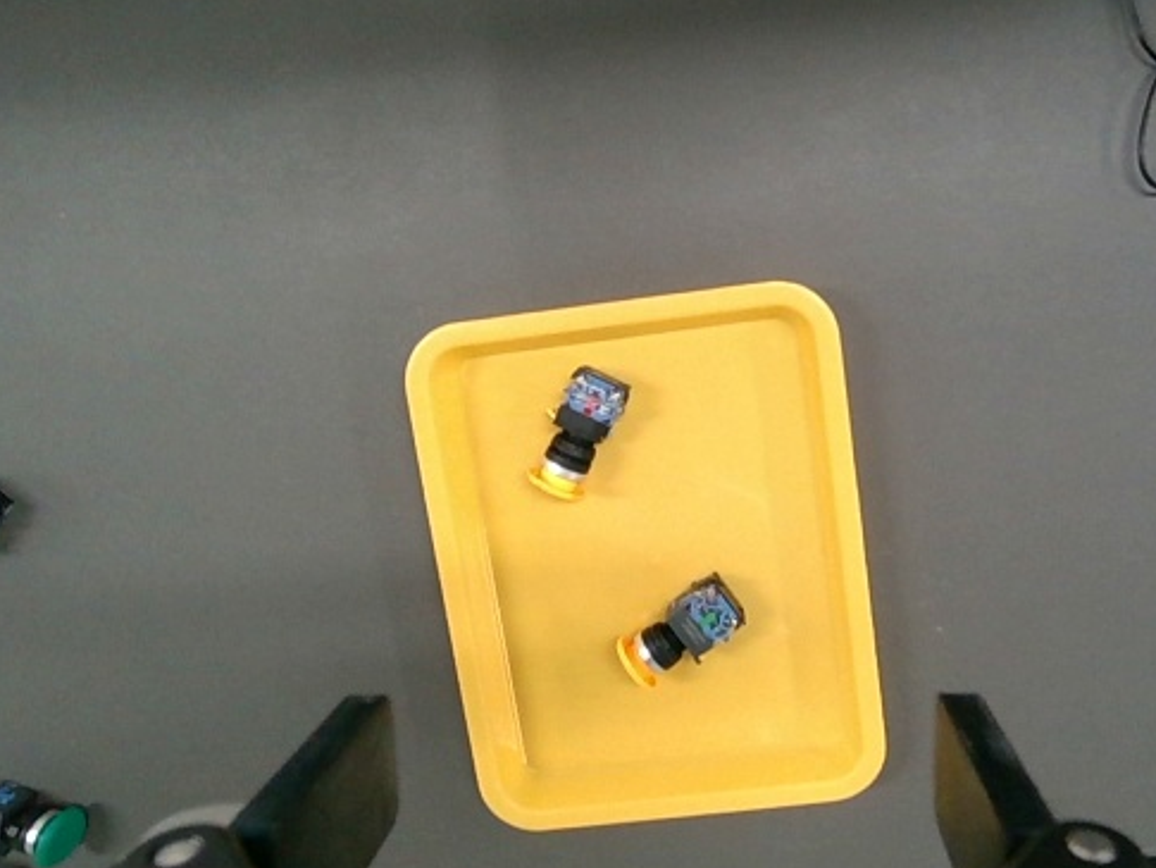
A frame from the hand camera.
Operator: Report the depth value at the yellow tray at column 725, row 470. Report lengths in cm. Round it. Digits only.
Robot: 59
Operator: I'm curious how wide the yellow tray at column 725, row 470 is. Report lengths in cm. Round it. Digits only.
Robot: 26
